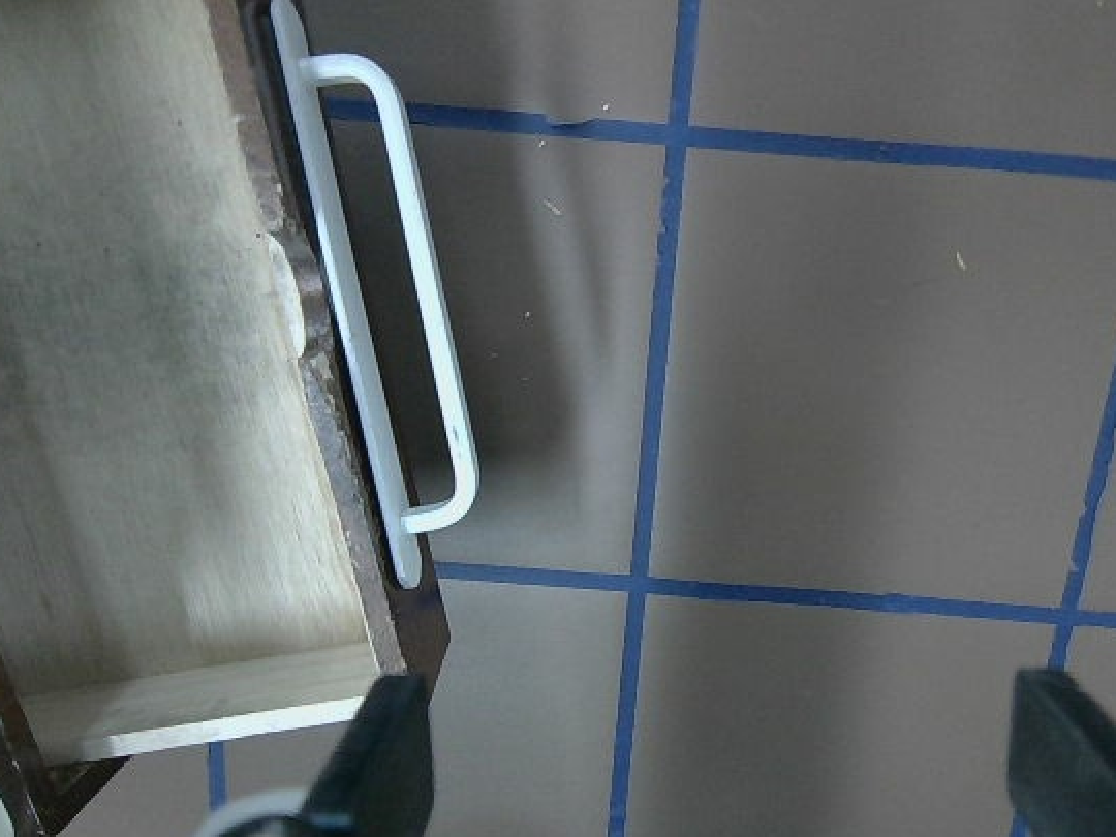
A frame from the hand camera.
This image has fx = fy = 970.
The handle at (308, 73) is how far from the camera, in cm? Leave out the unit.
31.3

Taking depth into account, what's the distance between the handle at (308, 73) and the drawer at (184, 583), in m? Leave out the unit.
0.220

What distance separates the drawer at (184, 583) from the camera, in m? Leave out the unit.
0.409

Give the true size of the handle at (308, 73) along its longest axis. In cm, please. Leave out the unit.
16.6

